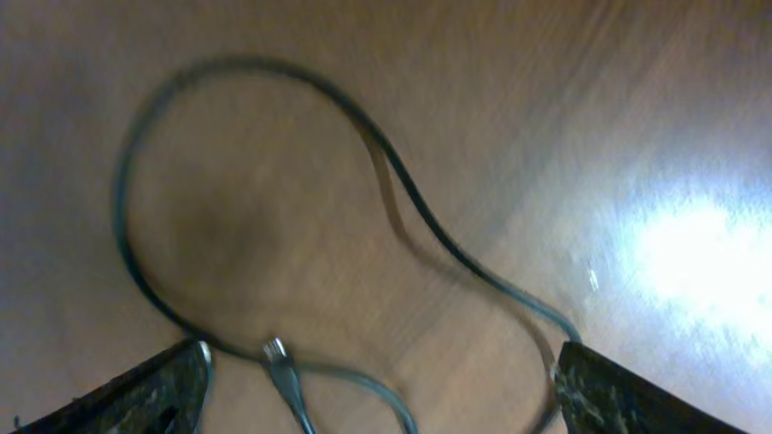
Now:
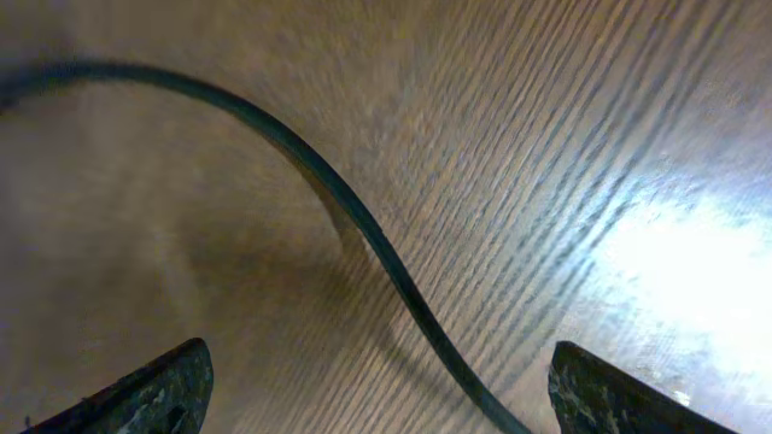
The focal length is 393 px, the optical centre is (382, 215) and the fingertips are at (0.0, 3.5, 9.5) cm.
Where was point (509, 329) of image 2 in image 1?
[480, 215]
